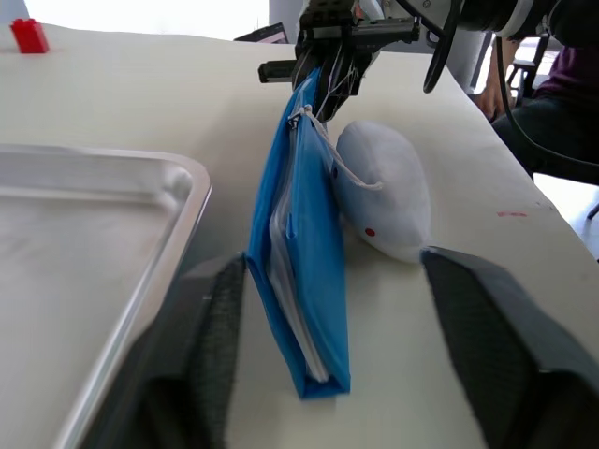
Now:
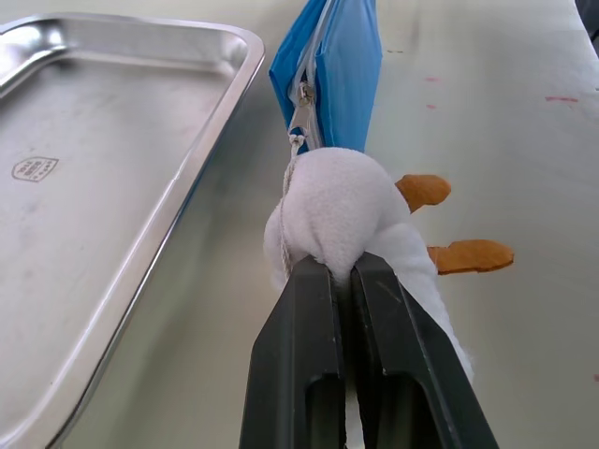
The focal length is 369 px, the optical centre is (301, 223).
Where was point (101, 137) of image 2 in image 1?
[6, 296]
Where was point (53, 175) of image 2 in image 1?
out of view
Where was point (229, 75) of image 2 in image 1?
[172, 206]
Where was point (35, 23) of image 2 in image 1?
out of view
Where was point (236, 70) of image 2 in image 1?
[179, 201]
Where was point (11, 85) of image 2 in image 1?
out of view
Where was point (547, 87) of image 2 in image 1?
[494, 202]
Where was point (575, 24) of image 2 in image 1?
[498, 141]
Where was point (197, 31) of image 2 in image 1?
[134, 161]
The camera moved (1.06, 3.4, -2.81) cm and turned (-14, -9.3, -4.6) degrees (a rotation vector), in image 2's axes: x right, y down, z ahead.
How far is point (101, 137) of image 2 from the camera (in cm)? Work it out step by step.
In image 1: (6, 296)
Lens distortion: too large to triangulate
Estimated depth ≈ 24.2 cm
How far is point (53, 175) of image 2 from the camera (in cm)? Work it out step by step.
In image 1: out of view, so can't triangulate
Estimated depth ≈ 22.0 cm
